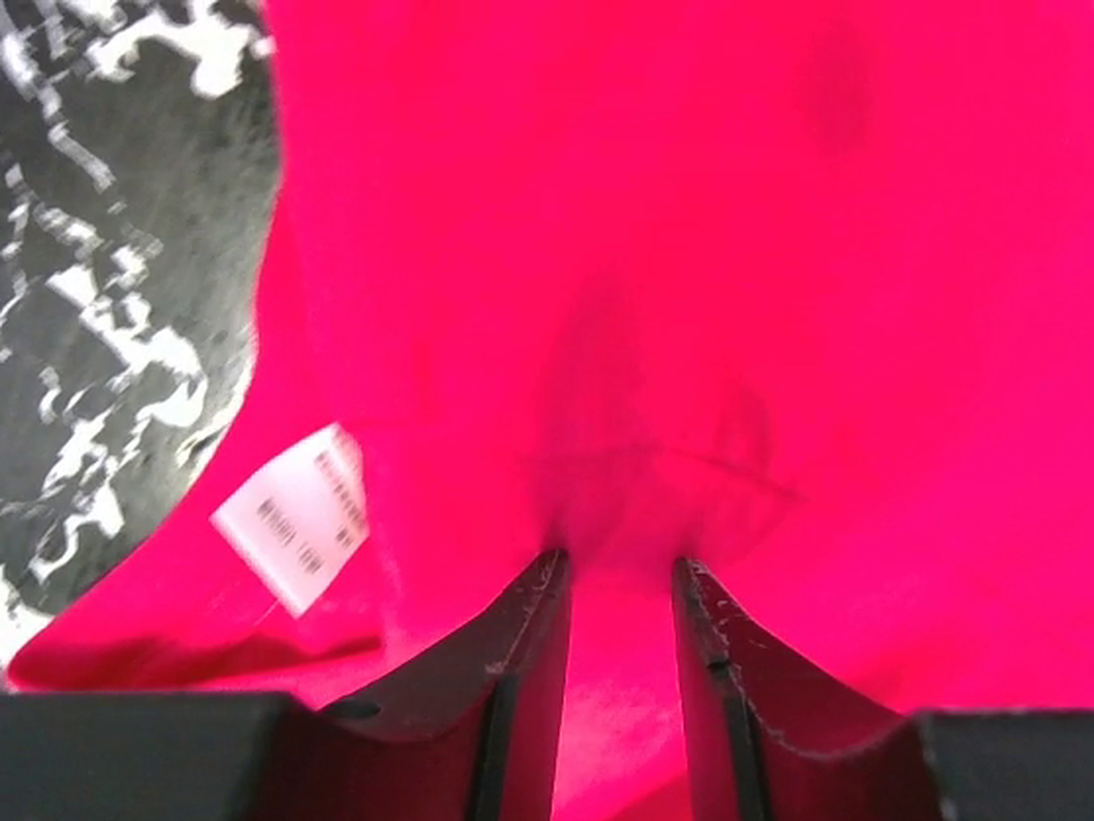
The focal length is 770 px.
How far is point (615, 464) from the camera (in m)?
0.141
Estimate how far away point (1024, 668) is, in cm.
16.2
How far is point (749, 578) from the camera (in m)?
0.152
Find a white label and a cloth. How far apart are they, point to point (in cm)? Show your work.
White label: pixel (295, 519), depth ≈ 13.4 cm
Cloth: pixel (853, 303), depth ≈ 13.3 cm
Offset in the image plane ≈ 10.5 cm
Depth offset = 13.4 - 13.3 = 0.1 cm
Total distance = √(offset in the image plane² + depth offset²) = √(10.5² + 0.1²) = 10.5 cm
